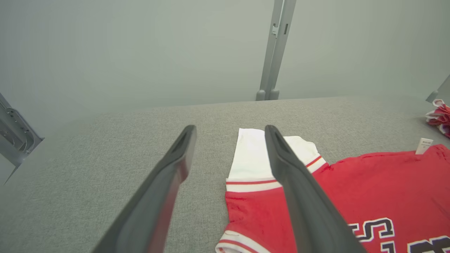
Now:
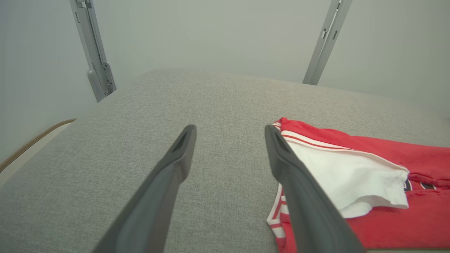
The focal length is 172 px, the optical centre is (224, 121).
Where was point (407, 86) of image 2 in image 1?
[362, 70]
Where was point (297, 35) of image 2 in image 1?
[245, 35]
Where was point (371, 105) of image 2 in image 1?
[340, 128]
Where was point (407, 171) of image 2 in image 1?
out of view
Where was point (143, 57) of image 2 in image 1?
[59, 91]
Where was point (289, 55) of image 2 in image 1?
[240, 59]
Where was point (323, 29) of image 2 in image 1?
[273, 24]
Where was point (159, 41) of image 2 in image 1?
[72, 69]
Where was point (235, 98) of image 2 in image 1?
hidden
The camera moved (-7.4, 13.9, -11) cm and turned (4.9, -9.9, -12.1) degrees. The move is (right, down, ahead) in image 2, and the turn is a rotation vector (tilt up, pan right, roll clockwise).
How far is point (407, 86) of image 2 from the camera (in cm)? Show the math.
In image 1: (362, 70)
Lens distortion: too large to triangulate
Depth ≈ 76.0 cm
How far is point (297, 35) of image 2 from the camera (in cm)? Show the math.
In image 1: (245, 35)
Lens distortion: small
Corrected for the turn = (245, 35) rotated by (-4.9, 9.9, 12.1) degrees = (291, 59)
Shift in y = 59 - 35 = 24 px
Pixels from centre = 59 - 121 = -62 px
Depth = (focal length * move down - pixels from centre * move ahead) / shift = (172 * 13.9 - (-62) * (-11)) / 24 = (2390.8 - 682) / 24 = 1708.8 / 24 = 71.2 cm
